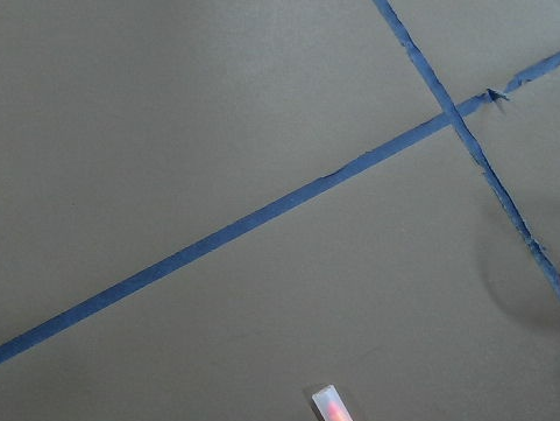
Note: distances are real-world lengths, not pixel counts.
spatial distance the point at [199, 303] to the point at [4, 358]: 4.9 inches
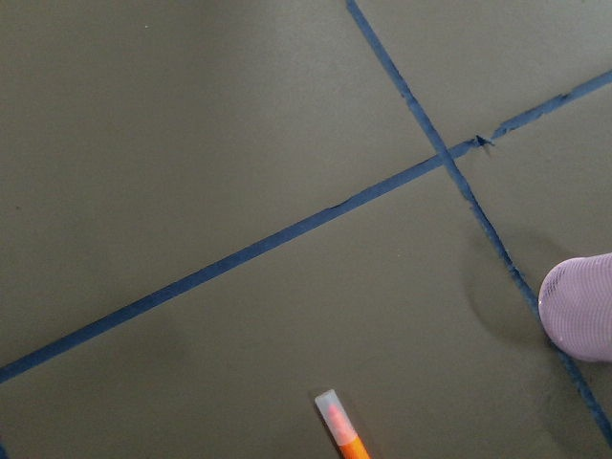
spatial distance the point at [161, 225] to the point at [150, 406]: 5.2 inches
